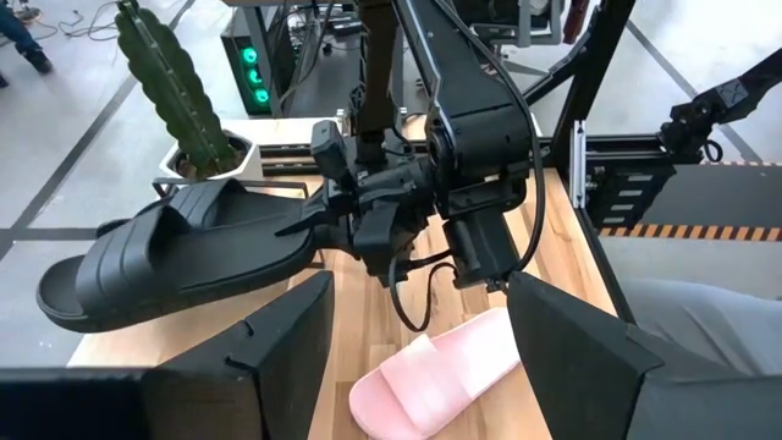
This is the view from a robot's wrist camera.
Imagine someone sliding the wide strap at (193, 201) over to the pink slide at (413, 392). Right or left, in the image?
Answer: right
Would the fingertips move past the wide strap at (193, 201) with the gripper advancing 0.1 m? (yes/no)
Answer: No
Looking at the photo, should the gripper move up or down to increase its distance from the pink slide at (413, 392)?
Answer: up
Moving the pink slide at (413, 392) toward the wide strap at (193, 201): up or down, as seen in the picture?
Answer: up
